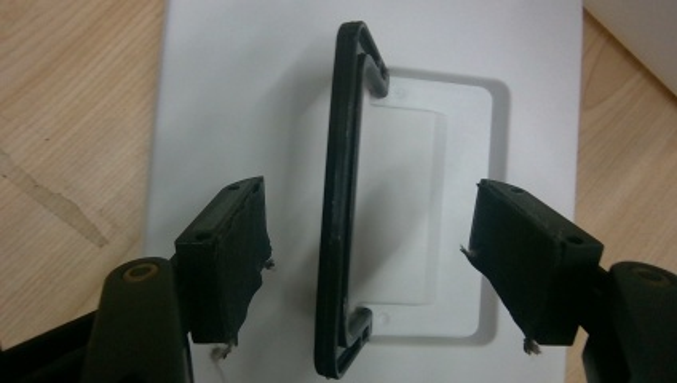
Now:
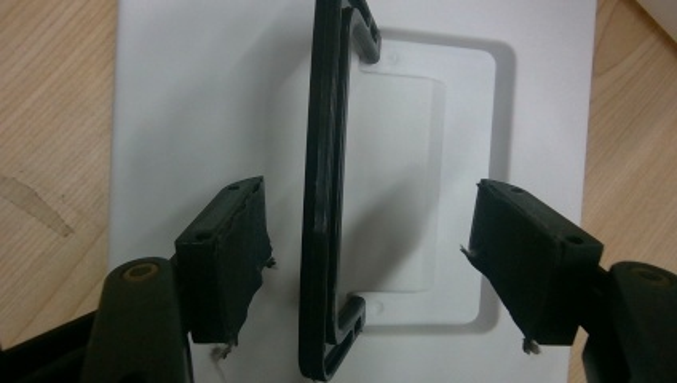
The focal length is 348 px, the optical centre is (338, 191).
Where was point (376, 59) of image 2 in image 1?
[384, 94]
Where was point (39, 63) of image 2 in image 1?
[88, 93]
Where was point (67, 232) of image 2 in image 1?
[103, 243]
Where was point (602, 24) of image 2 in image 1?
[591, 63]
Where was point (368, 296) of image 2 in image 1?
[374, 307]
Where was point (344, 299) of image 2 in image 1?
[352, 309]
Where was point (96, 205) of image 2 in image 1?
[130, 219]
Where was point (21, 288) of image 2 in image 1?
[59, 293]
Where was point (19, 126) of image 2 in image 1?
[68, 148]
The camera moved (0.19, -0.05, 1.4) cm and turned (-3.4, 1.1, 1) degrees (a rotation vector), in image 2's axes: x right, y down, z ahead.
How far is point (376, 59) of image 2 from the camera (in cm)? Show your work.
Same point in image 1: (384, 94)
Lens distortion: small
Corrected for the turn = (384, 94) rotated by (3.4, -1.1, -1) degrees = (376, 71)
Disparity in y = 71 - 59 = 12 px
Pixels from centre = 71 - 191 = -120 px
Depth = (focal length · move down - pixels from centre · move ahead) / disparity = (348 · (-0.05) - (-120) · 1.4) / 12 = (-17.4 - (-168)) / 12 = 150.6 / 12 = 12.5 cm
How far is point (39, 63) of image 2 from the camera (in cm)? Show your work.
Same point in image 1: (88, 93)
Lens distortion: small
Corrected for the turn = (88, 93) rotated by (3.4, -1.1, -1) degrees = (71, 73)
Disparity in x = 71 - 39 = 32 px
Pixels from centre = 71 - 338 = -267 px
Depth = (focal length · move right - pixels from centre · move ahead) / disparity = (348 · 0.19 - (-267) · 1.4) / 32 = (66.12 - (-373.8)) / 32 = 439.92 / 32 = 13.7 cm
